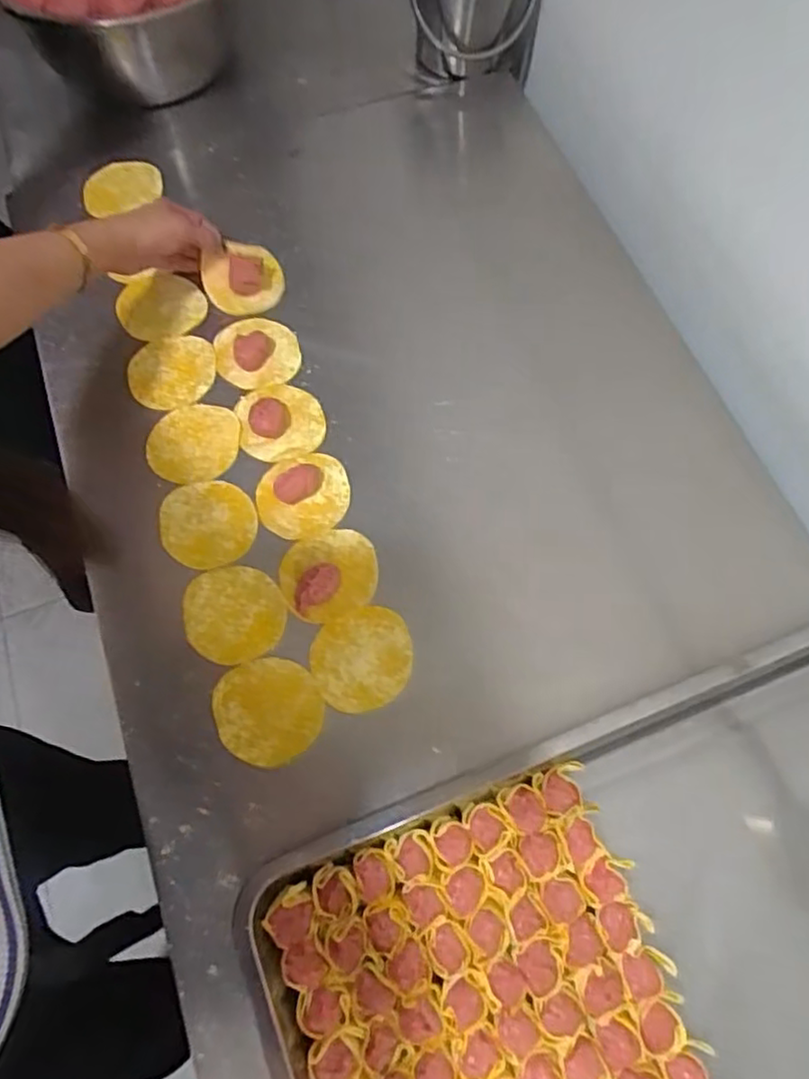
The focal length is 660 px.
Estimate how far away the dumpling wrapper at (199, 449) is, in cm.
62.6
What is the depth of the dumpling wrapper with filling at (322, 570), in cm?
56.4
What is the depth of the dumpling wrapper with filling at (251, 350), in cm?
65.9
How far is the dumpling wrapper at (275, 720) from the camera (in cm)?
53.0
